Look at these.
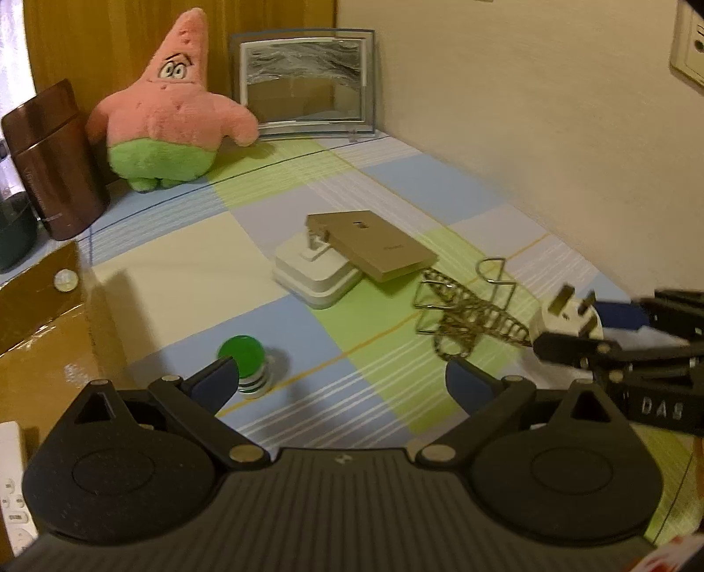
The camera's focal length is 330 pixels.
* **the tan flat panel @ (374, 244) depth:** 27 centimetres.
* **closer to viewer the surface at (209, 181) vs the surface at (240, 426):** The surface at (240, 426).
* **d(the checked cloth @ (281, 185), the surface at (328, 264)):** 18 centimetres.
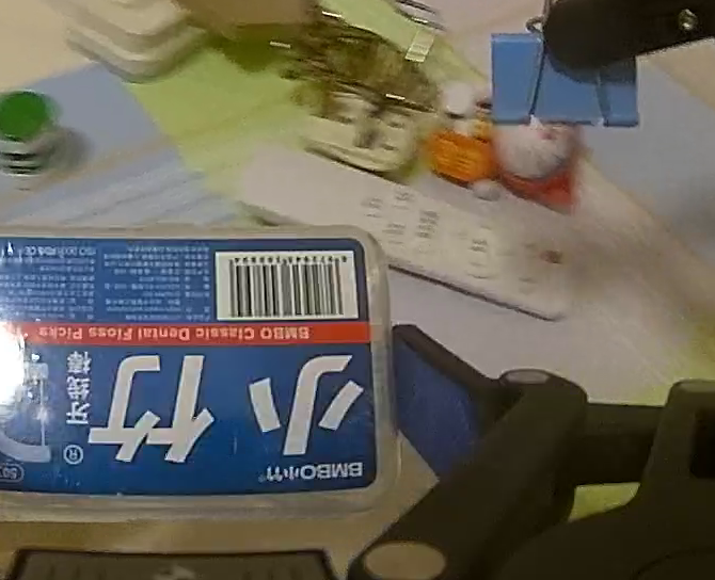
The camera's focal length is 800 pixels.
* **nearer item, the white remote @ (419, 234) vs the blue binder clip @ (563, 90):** The blue binder clip.
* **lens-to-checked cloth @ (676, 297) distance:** 35 centimetres.
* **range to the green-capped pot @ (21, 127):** 31 centimetres.
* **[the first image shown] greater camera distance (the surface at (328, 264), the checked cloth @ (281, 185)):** The checked cloth @ (281, 185).
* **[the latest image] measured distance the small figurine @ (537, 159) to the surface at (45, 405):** 27 centimetres.
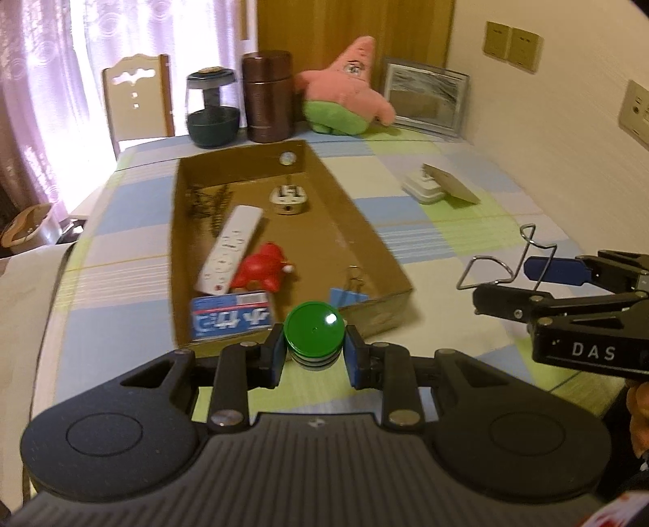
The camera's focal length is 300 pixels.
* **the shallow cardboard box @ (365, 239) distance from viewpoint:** 34 centimetres.
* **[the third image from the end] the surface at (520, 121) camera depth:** 31 centimetres.
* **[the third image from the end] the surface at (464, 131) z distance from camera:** 39 centimetres.
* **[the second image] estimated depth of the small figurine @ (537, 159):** 35 centimetres.
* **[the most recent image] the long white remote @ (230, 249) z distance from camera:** 36 centimetres.
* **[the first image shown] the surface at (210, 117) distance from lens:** 34 centimetres.
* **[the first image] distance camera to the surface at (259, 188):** 37 centimetres.
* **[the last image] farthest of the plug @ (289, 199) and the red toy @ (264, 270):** The plug.
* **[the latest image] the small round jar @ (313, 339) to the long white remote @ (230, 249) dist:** 25 centimetres.
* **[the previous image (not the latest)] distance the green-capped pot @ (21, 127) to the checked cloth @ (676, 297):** 30 centimetres.
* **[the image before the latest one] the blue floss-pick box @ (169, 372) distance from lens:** 14 centimetres.
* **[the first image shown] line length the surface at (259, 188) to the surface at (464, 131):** 28 centimetres.
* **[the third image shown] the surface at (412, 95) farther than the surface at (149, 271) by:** 30 centimetres.
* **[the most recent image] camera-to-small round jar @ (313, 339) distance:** 14 centimetres.
